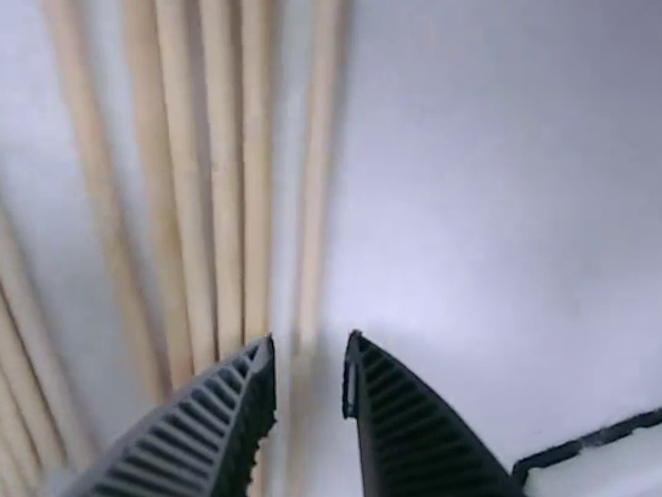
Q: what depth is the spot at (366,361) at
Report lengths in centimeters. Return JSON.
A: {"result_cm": 12.0}
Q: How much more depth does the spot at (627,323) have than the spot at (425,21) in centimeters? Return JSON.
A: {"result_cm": 4.1}
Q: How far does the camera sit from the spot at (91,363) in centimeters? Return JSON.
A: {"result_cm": 14.1}
